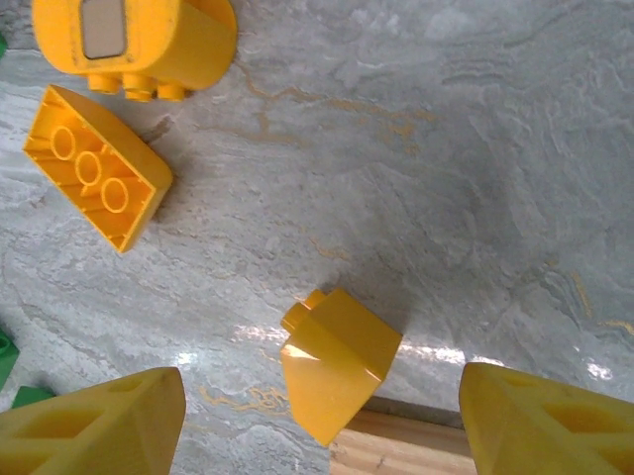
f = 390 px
side shift to align with the yellow sloped brick near <337, 366> (millimetres; use signs: + is right): +4
distance from camera to the yellow sloped brick near <337, 366> (millimetres): 108
